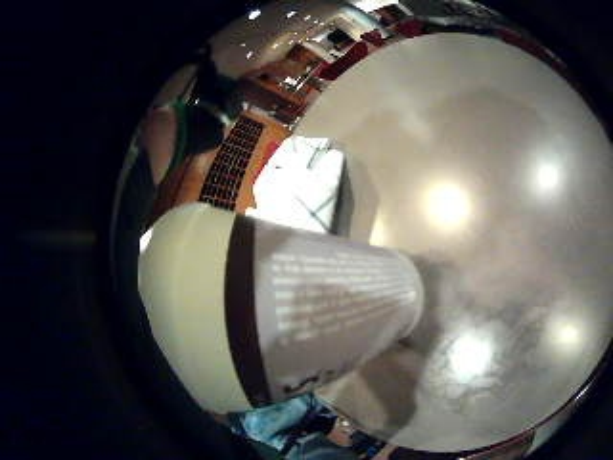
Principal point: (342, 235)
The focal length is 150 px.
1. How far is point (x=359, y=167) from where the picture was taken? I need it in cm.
18cm
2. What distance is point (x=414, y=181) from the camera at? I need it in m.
0.12m
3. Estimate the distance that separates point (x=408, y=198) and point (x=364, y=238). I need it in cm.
6cm
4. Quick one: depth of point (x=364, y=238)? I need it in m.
0.16m
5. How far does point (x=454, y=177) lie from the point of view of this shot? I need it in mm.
90mm
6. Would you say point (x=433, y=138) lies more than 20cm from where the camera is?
No
